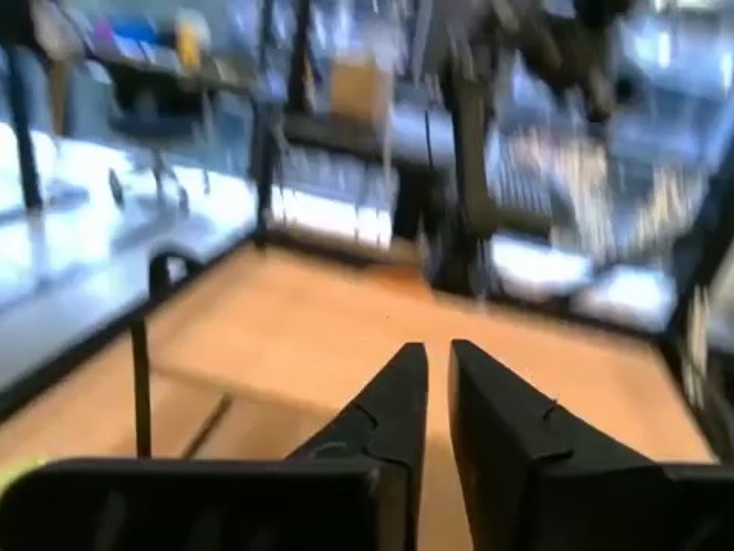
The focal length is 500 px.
Question: Please tell me the depth of the spot at <190, 150> as seen from the camera. In metres, please.
Answer: 3.406 m

Question: quick q: the spot at <462, 288> farther from cam than the spot at <149, 202>? (Y/N)
Answer: N

Question: Could you check if the spot at <445, 242> is closer to the camera than 0.53 m? (Y/N)
Answer: N

Question: How far away from the viewer does the spot at <233, 109> sit (metres)?
Answer: 3.263 m

Question: What's the depth of the spot at <595, 86> in this frame (metres)?
Answer: 0.460 m

Question: Please report the distance between the lens and the spot at <409, 332>. In metres, please.
Answer: 0.420 m

Question: Measure the straight-line distance from the spot at <233, 109> to the spot at <595, 86>. In metres, please.
Answer: 3.136 m

